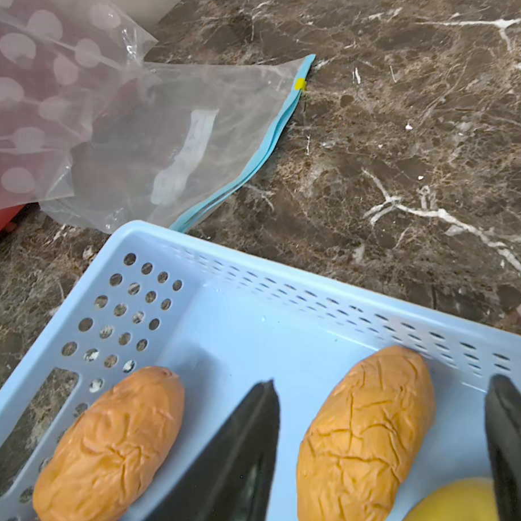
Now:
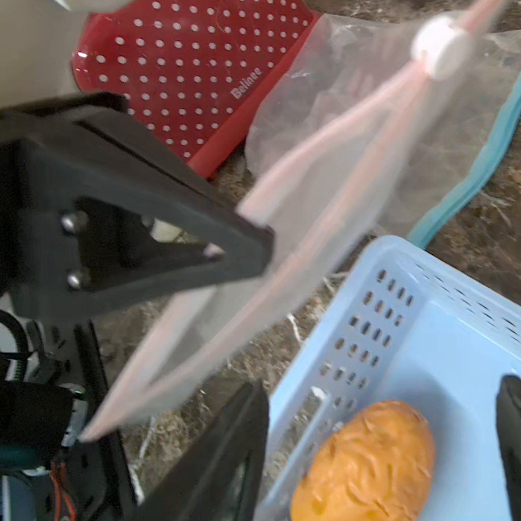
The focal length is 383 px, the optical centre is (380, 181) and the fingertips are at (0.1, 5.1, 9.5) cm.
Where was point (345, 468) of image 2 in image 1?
[83, 429]
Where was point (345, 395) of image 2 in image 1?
[104, 378]
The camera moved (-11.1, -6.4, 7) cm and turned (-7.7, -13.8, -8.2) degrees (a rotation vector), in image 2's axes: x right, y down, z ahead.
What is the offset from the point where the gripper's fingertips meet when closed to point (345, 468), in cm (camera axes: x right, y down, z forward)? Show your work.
Match in image 1: (83, 429)
Lens distortion: small
Corrected for the turn = (83, 429) rotated by (7.7, 13.8, 8.2) degrees = (200, 305)
Shift in y = 305 - 468 = -163 px
Pixels from centre = 305 - 181 = 124 px
Depth = (focal length * move down - pixels from centre * move ahead) / shift = (383 * (-6.4) - 124 * 7) / (-163) = (-2451.2 - 868) / (-163) = -3319.2 / (-163) = 20.4 cm
Right of the camera ≈ -1.8 cm
Down from the camera ≈ 14.3 cm
From the fingertips = (right, down, depth) - fingertips = (-1.8, 14.3, 20.4) - (0.1, 5.1, 9.5) = (-1.9, 9.2, 10.9) cm
Between the fingers? no
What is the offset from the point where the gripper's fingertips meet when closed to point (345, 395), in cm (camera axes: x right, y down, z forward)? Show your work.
Match in image 1: (104, 378)
Lens distortion: small
Corrected for the turn = (104, 378) rotated by (7.7, 13.8, 8.2) degrees = (218, 269)
Shift in x = 218 - 345 = -127 px
Pixels from centre = 218 - 380 = -162 px
Depth = (focal length * move right - pixels from centre * move ahead) / shift = (383 * (-11.1) - (-162) * 7) / (-127) = (-4251.3 - (-1134)) / (-127) = -3117.3 / (-127) = 24.5 cm
Right of the camera ≈ -2.3 cm
Down from the camera ≈ 12.8 cm
From the fingertips = (right, down, depth) - fingertips = (-2.3, 12.8, 24.5) - (0.1, 5.1, 9.5) = (-2.4, 7.7, 15.0) cm
Between the fingers? no
